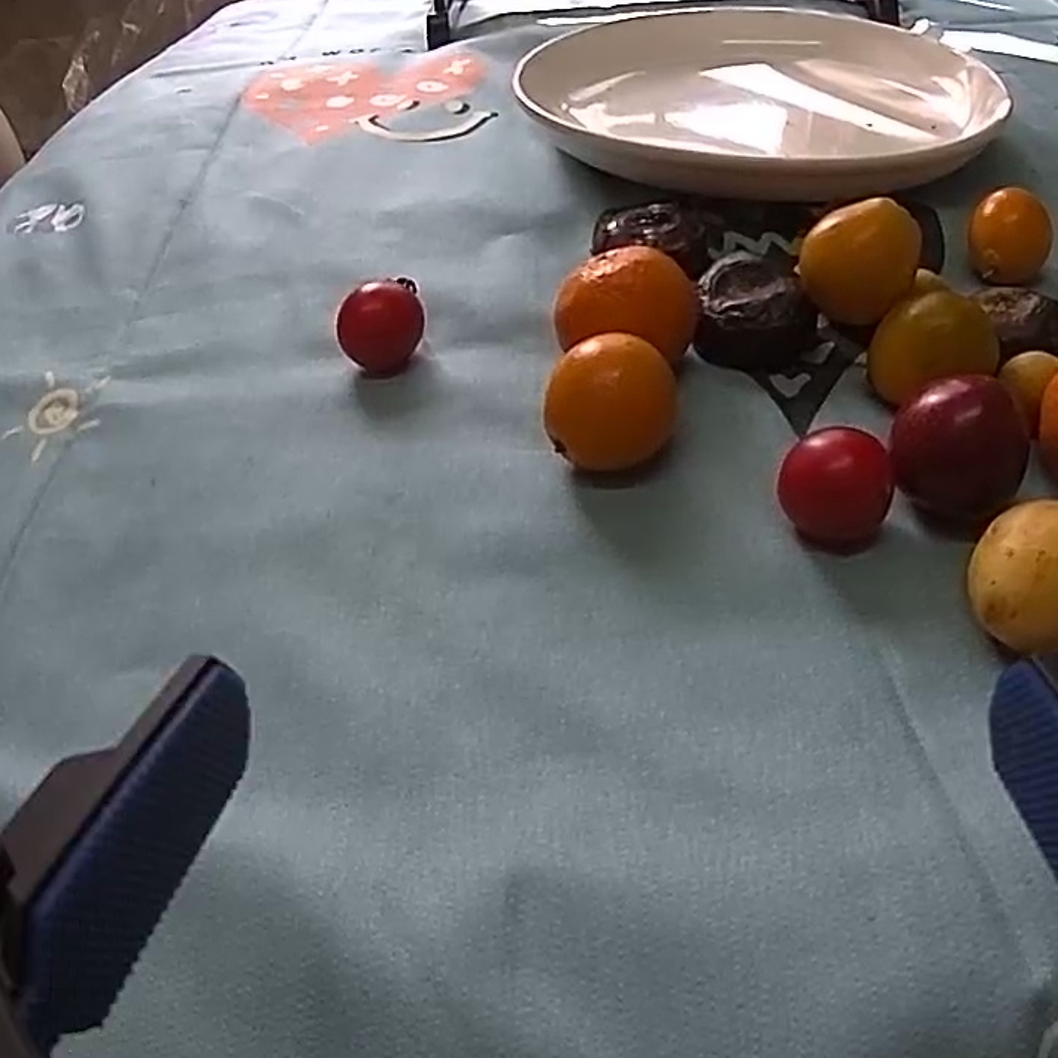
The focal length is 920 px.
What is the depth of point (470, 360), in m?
0.312
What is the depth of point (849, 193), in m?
0.370
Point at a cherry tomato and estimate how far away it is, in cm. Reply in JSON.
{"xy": [834, 485], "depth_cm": 22.8}
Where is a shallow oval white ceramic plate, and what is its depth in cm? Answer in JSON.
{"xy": [734, 102], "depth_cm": 48.7}
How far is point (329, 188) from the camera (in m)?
0.424
